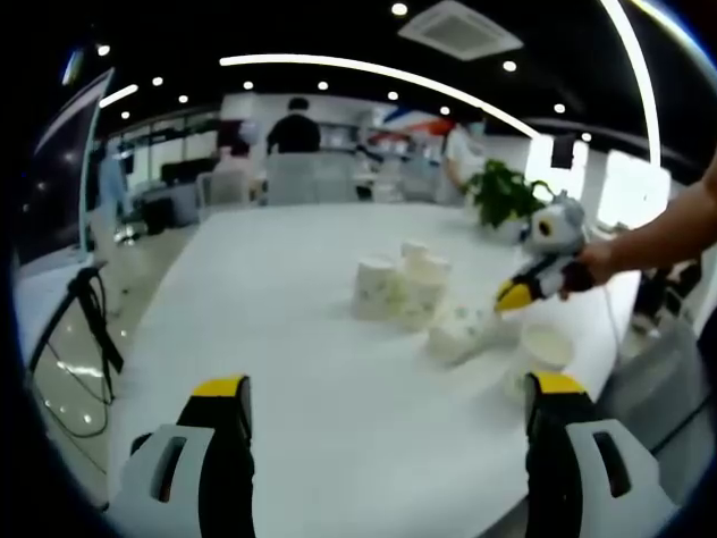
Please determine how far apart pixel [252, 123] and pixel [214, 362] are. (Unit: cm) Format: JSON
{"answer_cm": 311.2}
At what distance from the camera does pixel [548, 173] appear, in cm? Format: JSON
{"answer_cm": 396.7}
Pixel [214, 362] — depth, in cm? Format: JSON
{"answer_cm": 25.2}
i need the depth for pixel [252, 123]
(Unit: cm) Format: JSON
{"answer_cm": 240.2}
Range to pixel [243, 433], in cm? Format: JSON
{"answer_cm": 7.0}
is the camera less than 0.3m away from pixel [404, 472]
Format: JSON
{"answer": true}
